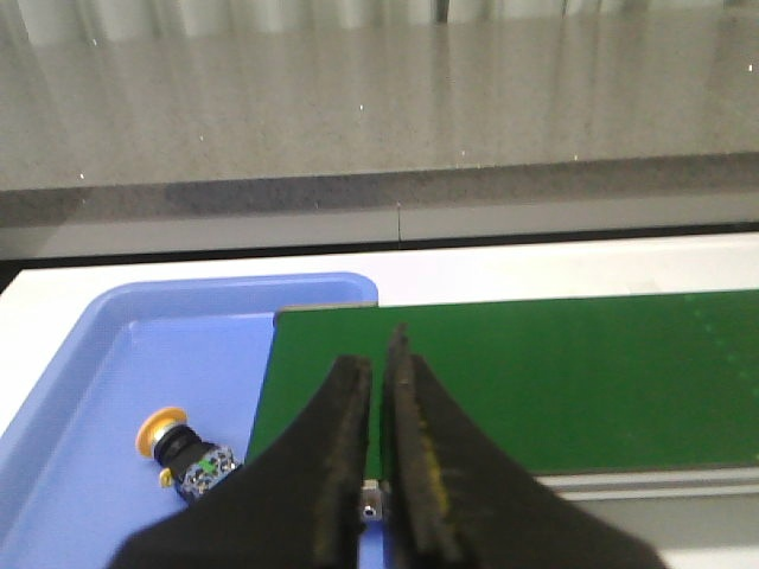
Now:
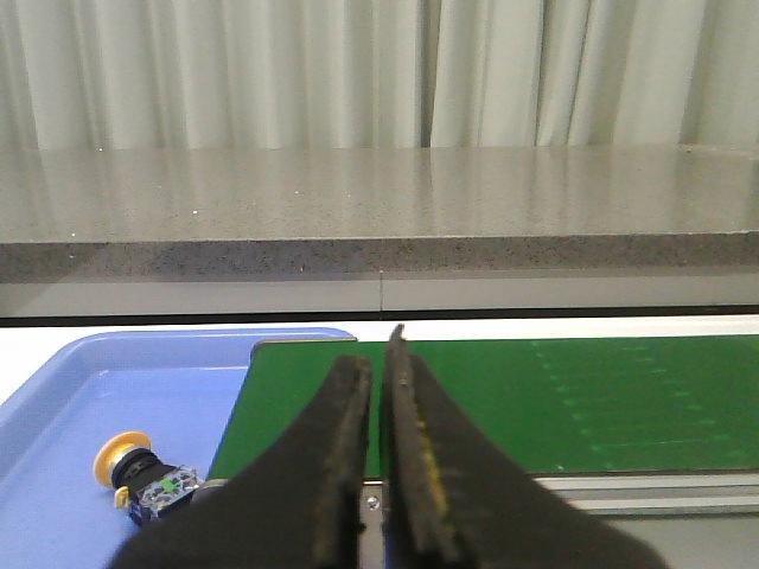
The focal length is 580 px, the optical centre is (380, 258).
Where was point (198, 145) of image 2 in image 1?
[197, 30]
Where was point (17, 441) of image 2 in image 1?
[63, 409]
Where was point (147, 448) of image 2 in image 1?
[185, 424]
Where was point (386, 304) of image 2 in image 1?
[405, 233]
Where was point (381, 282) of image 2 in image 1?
[399, 213]
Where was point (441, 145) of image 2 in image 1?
[460, 17]
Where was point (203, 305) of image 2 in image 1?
[221, 241]
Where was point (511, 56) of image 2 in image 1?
out of view
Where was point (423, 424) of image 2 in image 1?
on the gripper
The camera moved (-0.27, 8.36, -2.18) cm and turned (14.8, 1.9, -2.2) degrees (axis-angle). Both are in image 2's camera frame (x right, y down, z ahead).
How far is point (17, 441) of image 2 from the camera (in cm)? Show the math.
Match in image 1: (63, 409)
Lens distortion: small
Without the rotation = (63, 409) rotated by (-14.8, -1.9, 2.2) degrees = (-8, 575)
Shift in y = 575 - 441 = 134 px
Pixels from centre = 575 - 258 = 317 px
Depth = (focal length × move down - pixels from centre × move ahead) / shift = (580 × 8.36 - 317 × (-2.18)) / 134 = (4848.8 - (-691.06)) / 134 = 5539.86 / 134 = 41.3 cm
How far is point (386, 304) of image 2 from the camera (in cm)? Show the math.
Match in image 1: (405, 233)
Lens distortion: small
Without the rotation = (405, 233) rotated by (-14.8, -1.9, 2.2) degrees = (384, 385)
Shift in y = 385 - 304 = 81 px
Pixels from centre = 385 - 258 = 127 px
Depth = (focal length × move down - pixels from centre × move ahead) / shift = (580 × 8.36 - 127 × (-2.18)) / 81 = (4848.8 - (-276.86)) / 81 = 5125.66 / 81 = 63.3 cm
